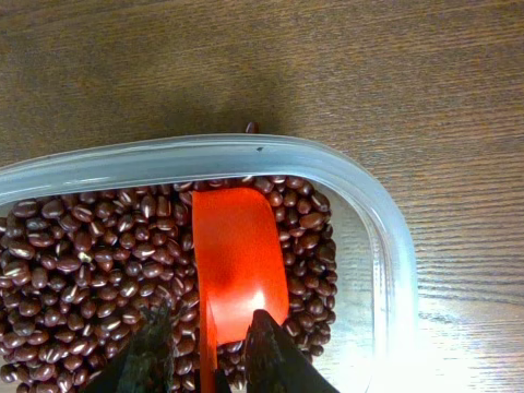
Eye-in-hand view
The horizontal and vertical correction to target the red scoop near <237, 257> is 0.3 inches right and 0.2 inches up.
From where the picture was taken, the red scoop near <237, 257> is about 4.5 inches away.
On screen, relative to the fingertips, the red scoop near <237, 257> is higher.
